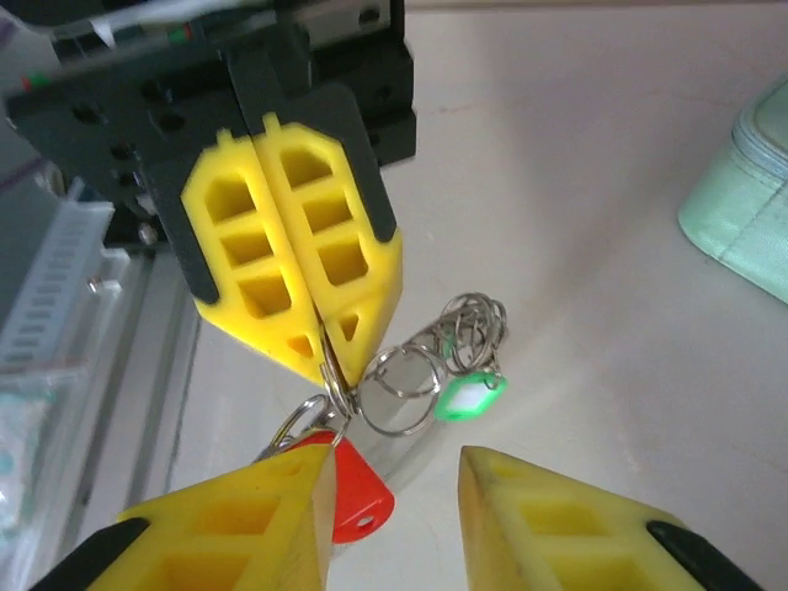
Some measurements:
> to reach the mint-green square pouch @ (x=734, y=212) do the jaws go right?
Yes
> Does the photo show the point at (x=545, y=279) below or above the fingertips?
In the photo, the point at (x=545, y=279) is above the fingertips.
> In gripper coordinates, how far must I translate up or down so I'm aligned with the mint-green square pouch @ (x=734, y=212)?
Go 2.3 centimetres down.
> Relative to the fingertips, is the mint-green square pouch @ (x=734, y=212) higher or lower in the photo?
The mint-green square pouch @ (x=734, y=212) is higher in the photo.
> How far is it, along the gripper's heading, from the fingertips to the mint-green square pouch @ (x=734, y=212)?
I'd say 24.9 centimetres.
